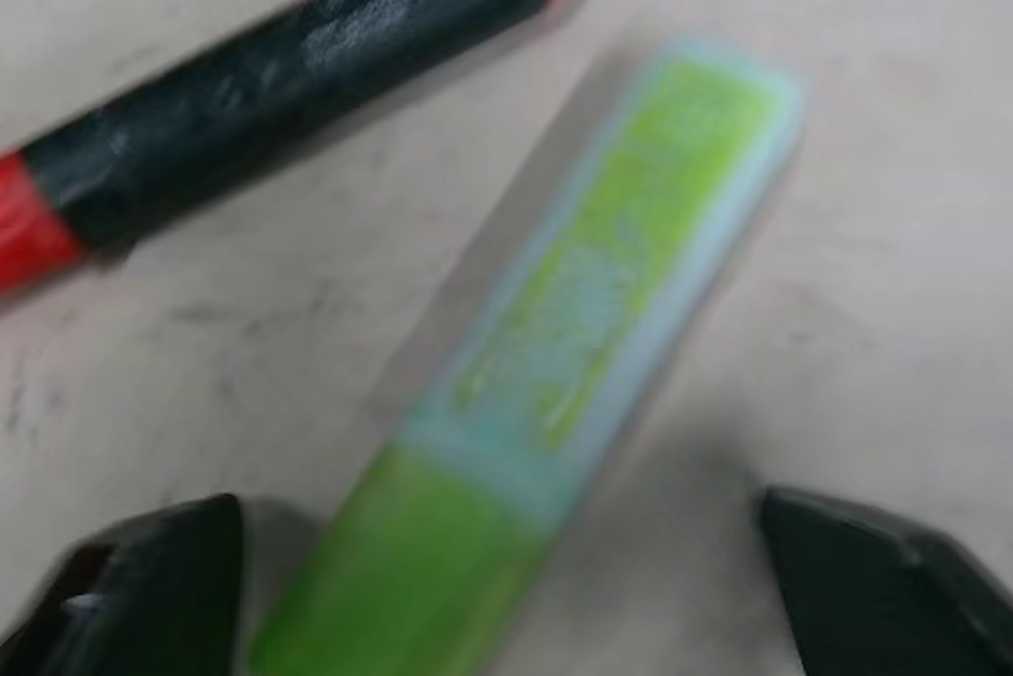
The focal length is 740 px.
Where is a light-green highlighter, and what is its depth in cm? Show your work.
Position in the image: (540, 373)
Edge pixels: (465, 346), (611, 441)
Apparent size = √((611 − 465)² + (441 − 346)²) = 174 px
Real size ≈ 2.3 cm
Depth = focal length × real size / apparent size = 740 × 2.3 / 174 = 9.8 cm
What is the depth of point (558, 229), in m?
0.101
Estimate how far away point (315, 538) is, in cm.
10.2
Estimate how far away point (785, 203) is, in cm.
11.1
